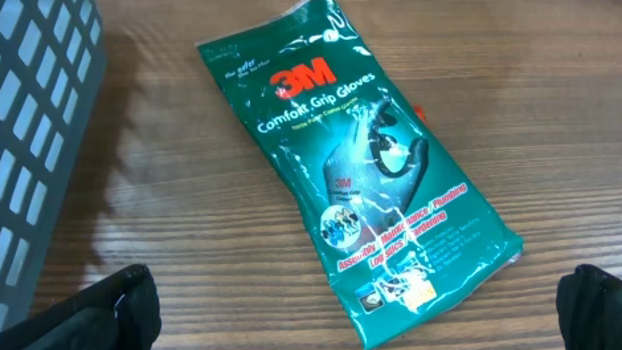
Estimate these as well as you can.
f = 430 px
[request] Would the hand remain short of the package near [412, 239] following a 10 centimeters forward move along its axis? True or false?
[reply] true
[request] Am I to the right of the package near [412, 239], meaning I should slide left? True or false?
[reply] false
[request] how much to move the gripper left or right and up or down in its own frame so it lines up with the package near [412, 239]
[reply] right: 3.5 centimeters; down: 13.4 centimeters
